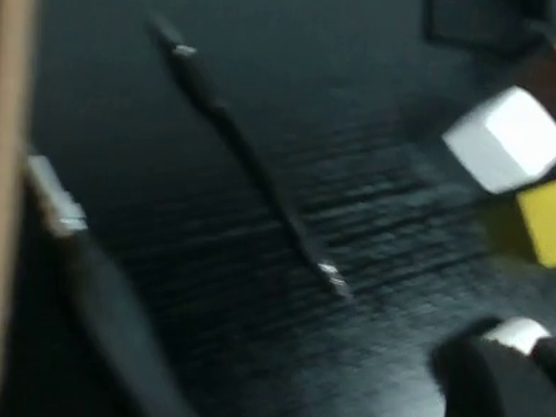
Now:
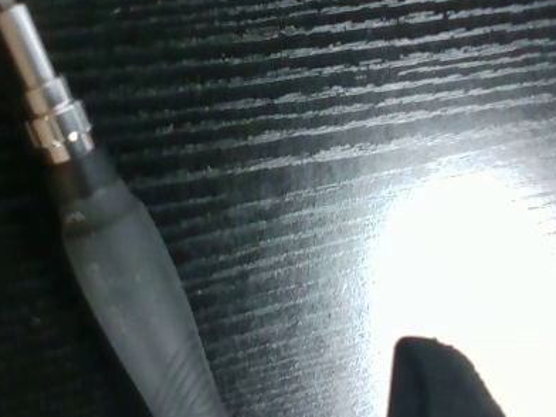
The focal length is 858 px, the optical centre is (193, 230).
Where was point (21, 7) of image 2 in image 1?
[38, 154]
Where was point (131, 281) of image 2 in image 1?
[108, 300]
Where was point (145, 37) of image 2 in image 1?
[111, 169]
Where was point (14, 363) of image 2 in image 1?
[42, 370]
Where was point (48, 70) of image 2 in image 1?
[55, 187]
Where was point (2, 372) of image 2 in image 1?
[34, 376]
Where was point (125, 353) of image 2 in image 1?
[109, 350]
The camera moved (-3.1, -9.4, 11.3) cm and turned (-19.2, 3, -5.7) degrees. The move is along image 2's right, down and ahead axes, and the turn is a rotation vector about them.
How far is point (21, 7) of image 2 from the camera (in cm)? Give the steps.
Match in image 1: (38, 154)
Lens distortion: small
With the camera's turn undone = (38, 154) rotated by (19.2, -3, 5.7) degrees = (-2, -179)
Parallax in y = -179 − 7 = -186 px
Pixels from centre = -179 − 230 = -409 px
Depth = (focal length × move down − pixels from centre × move ahead) ÷ parallax = (858 × (-9.4) − (-409) × 11.3) ÷ (-186) = (-8065.2 − (-4621.7)) ÷ (-186) = -3443.5 ÷ (-186) = 18.5 cm
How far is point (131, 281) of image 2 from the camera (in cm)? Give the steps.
Match in image 1: (108, 300)
Lens distortion: small
With the camera's turn undone = (108, 300) rotated by (19.2, -3, 5.7) degrees = (67, -4)
Parallax in y = -4 − 281 = -285 px
Pixels from centre = -4 − 230 = -234 px
Depth = (focal length × move down − pixels from centre × move ahead) ÷ parallax = (858 × (-9.4) − (-234) × 11.3) ÷ (-285) = (-8065.2 − (-2644.2)) ÷ (-285) = -5421 ÷ (-285) = 19.0 cm
